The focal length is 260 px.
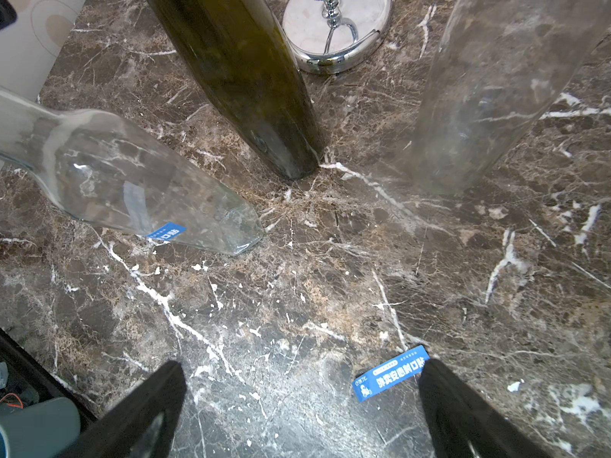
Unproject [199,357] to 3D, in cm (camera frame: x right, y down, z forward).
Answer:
(-12.8, 14.5, 30.9)

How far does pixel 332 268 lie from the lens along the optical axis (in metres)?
0.29

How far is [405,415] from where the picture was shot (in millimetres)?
245

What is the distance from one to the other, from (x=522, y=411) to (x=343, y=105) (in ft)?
1.10

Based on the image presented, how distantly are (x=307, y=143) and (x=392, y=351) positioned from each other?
0.21 metres

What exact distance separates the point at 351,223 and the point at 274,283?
0.11m

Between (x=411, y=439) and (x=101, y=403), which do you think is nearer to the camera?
(x=411, y=439)

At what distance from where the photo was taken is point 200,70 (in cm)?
16.6

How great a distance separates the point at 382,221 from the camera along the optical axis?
28.4 centimetres

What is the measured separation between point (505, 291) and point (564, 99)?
19.0cm

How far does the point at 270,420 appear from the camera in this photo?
0.28 metres

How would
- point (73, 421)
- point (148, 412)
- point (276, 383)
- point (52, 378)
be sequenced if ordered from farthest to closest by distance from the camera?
point (52, 378) > point (73, 421) > point (276, 383) > point (148, 412)

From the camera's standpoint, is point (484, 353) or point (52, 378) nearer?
point (484, 353)

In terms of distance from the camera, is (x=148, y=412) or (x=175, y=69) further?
(x=175, y=69)

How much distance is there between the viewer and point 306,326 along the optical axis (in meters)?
0.28

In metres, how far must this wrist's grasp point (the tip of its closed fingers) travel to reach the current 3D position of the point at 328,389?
0.20

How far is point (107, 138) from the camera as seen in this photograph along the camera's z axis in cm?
15.0

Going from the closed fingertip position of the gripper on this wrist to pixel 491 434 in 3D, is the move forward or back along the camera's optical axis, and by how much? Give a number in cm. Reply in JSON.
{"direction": "back", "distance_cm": 3.2}

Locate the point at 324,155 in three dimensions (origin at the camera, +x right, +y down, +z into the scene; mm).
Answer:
(23, -85, 317)

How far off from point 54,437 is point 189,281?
222 millimetres

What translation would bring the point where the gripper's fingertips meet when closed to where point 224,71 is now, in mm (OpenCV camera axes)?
(-51, -144, 68)

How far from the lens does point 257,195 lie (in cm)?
33.0

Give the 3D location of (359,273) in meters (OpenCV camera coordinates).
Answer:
(0.058, 0.045, 0.279)

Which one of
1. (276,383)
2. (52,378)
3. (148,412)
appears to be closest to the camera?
(148,412)

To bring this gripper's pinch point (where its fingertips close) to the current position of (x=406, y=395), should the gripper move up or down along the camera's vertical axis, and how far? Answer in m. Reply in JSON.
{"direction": "down", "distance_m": 0.098}

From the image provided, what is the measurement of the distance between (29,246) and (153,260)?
0.26 metres

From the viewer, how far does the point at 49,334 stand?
1.235 ft
